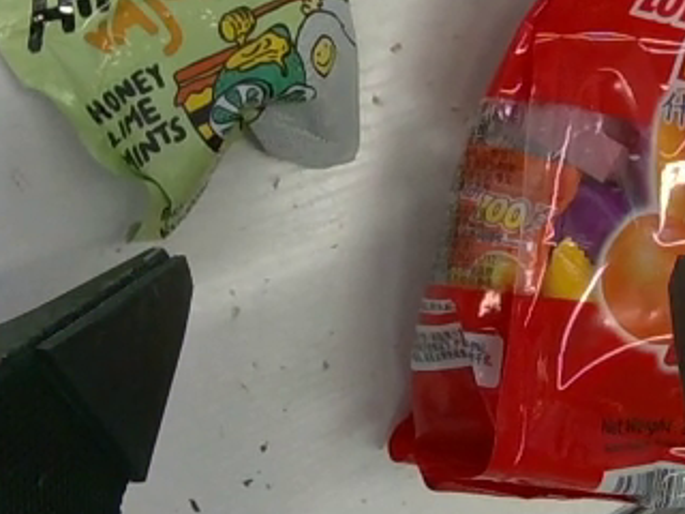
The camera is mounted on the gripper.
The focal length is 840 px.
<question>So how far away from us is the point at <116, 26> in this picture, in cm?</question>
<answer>Approximately 19.7 centimetres.</answer>
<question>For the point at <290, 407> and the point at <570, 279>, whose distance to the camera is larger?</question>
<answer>The point at <290, 407>.</answer>
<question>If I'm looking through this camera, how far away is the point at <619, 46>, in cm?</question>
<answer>Approximately 20.9 centimetres.</answer>
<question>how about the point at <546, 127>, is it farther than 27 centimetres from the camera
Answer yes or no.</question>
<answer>No.</answer>
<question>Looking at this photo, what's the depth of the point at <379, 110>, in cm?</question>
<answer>Approximately 23.5 centimetres.</answer>
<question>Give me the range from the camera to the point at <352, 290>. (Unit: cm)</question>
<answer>Approximately 24.5 centimetres.</answer>
